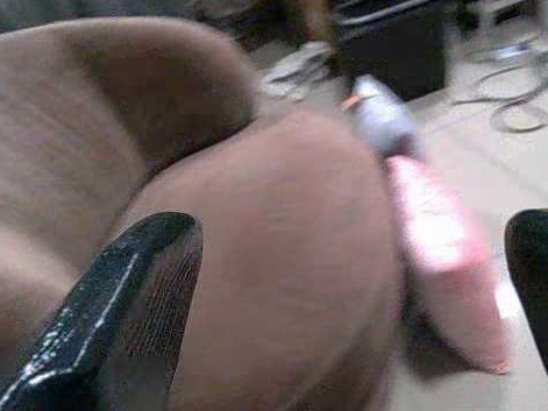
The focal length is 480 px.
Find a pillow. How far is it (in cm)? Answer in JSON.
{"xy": [445, 247], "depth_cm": 68.3}
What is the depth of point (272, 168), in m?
0.889
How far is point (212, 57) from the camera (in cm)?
100.3
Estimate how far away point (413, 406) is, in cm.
86.1
